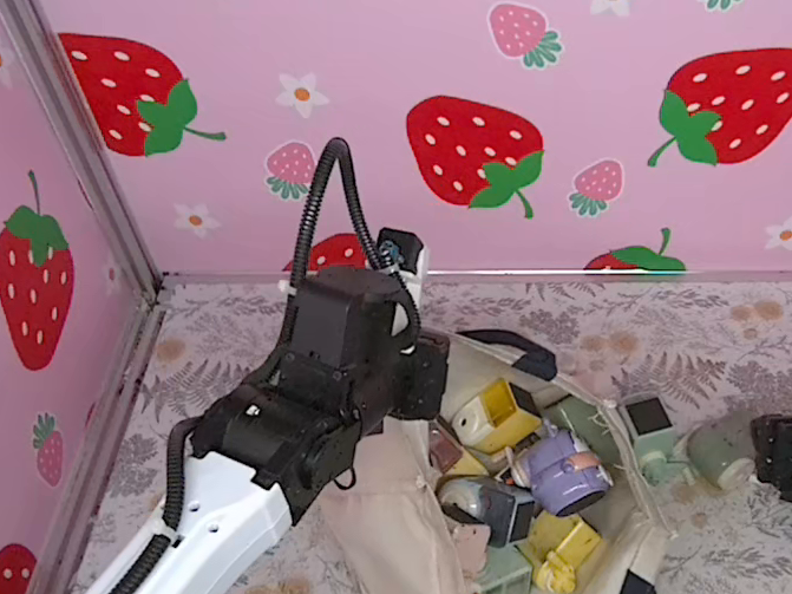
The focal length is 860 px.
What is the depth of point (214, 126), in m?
1.09
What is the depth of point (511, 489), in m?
0.91
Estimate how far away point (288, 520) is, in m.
0.53
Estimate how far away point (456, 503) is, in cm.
88.1
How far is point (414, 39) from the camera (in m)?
1.00
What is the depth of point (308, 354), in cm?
56.7
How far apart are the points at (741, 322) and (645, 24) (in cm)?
42.3
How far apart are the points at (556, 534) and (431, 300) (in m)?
0.44
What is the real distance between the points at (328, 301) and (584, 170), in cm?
66.3
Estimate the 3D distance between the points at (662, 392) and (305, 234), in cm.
65.6
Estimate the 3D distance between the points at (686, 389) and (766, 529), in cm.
21.5
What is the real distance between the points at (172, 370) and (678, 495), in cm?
66.9
